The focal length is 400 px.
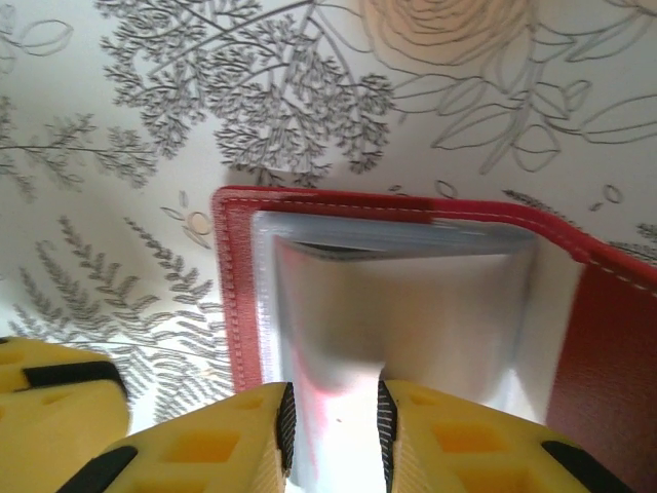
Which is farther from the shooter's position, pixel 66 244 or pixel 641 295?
pixel 66 244

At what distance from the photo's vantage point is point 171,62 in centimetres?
10.5

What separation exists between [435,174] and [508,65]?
0.088ft

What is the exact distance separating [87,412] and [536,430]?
0.097 meters

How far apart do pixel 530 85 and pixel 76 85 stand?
0.399 feet

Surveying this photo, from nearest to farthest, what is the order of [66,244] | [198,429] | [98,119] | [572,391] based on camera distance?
[198,429] < [572,391] < [98,119] < [66,244]

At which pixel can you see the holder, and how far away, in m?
(234,288), 0.123 m

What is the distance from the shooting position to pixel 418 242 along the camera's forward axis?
0.095 metres

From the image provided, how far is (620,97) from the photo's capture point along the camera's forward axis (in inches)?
3.09

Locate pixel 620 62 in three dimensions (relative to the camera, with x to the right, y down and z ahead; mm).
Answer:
(56, -36, 77)

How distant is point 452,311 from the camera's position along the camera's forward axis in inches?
3.74

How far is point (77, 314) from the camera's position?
15.5cm

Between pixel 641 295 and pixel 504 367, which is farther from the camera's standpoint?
pixel 504 367

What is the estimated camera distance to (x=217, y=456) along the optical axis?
6.7 cm

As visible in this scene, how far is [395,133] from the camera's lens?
0.094m

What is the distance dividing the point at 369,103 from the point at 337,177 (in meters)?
0.020

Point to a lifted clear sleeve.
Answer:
[411,307]

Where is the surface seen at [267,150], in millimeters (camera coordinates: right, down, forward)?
(-17, -25, 106)

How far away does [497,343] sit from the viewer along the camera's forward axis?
9.8cm
